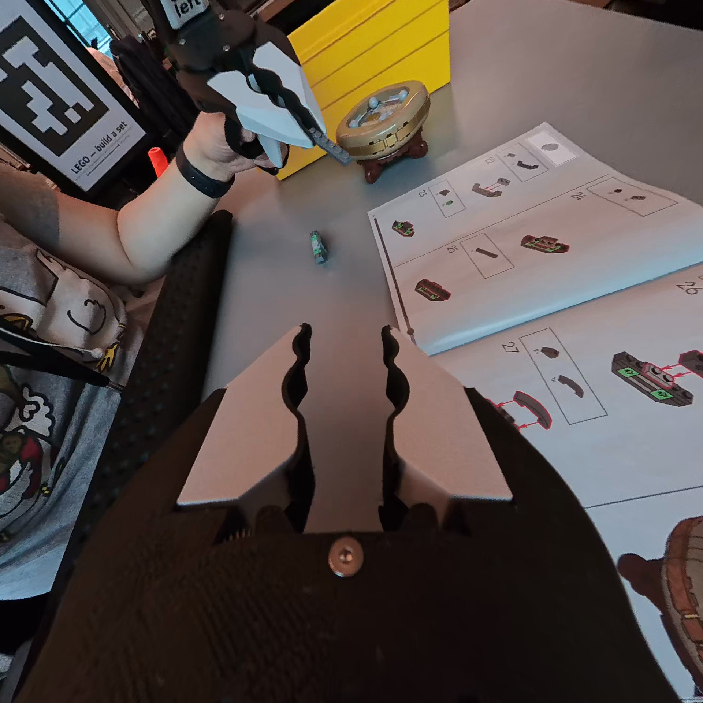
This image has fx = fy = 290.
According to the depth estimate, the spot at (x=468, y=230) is 24.1 cm from the camera.
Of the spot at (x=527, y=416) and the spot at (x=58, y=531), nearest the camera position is the spot at (x=527, y=416).
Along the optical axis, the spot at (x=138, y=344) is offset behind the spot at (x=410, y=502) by 30.5 cm.
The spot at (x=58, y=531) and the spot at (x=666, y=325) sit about 52.1 cm from each other.
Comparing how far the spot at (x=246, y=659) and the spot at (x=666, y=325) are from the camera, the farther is the spot at (x=666, y=325).
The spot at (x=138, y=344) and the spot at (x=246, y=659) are 43.0 cm apart.
